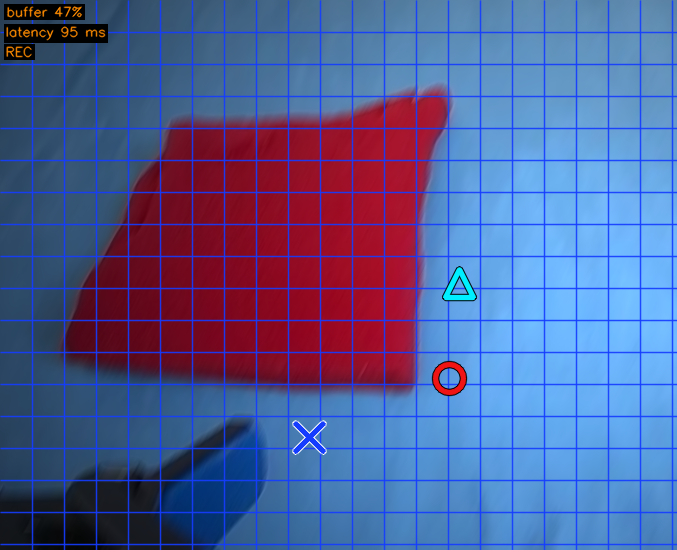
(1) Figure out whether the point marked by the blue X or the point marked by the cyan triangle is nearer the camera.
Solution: point marked by the blue X
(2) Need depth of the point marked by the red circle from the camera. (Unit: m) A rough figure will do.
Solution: 0.41
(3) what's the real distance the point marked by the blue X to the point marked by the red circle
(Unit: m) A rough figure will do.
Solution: 0.09
